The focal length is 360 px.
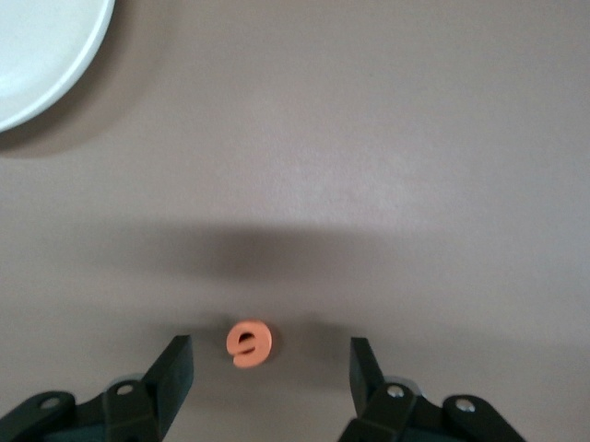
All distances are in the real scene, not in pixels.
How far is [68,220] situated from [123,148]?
2.20 inches

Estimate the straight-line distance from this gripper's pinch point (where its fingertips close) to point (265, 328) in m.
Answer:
0.044

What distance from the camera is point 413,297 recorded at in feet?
0.691

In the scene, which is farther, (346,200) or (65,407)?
(346,200)

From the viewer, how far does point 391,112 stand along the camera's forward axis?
210mm

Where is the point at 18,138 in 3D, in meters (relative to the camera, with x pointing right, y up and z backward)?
(-0.171, 0.052, -0.217)

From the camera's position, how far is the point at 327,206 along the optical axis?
0.695 ft

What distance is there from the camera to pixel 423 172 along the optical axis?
21.0 cm

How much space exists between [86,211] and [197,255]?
2.91 inches

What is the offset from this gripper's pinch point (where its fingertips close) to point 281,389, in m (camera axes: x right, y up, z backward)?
(0.001, -0.041, -0.050)

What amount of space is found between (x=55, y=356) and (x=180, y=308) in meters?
0.084

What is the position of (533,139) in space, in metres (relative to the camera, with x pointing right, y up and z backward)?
(0.139, 0.049, -0.208)

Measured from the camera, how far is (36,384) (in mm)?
218

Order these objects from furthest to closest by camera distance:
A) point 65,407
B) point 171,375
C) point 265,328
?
point 265,328 → point 171,375 → point 65,407

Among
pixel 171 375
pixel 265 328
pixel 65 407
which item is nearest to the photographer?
pixel 65 407

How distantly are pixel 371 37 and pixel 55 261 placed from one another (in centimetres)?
23.5

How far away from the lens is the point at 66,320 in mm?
217

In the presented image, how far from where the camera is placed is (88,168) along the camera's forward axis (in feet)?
0.708

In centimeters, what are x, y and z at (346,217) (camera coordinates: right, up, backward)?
(2.9, 0.3, -21.1)

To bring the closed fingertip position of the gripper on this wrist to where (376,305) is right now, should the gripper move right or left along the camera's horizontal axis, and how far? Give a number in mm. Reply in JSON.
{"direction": "right", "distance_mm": 58}

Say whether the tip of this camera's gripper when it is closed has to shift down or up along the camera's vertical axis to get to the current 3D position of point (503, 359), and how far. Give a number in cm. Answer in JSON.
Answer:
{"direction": "down", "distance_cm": 2.2}

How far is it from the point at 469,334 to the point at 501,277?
39mm

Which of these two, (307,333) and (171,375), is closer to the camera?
(171,375)

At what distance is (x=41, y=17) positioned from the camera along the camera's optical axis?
207mm

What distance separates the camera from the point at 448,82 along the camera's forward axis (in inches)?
8.24

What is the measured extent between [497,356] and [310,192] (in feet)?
0.484
